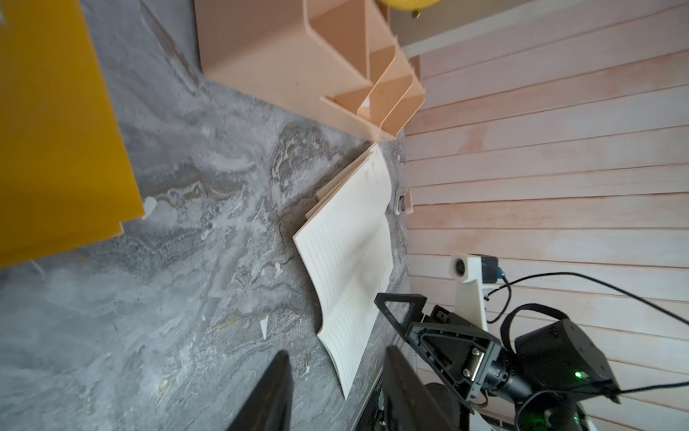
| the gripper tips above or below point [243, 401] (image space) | Above. |
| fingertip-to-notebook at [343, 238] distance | 20.8 cm. |
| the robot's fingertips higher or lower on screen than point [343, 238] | Lower. |
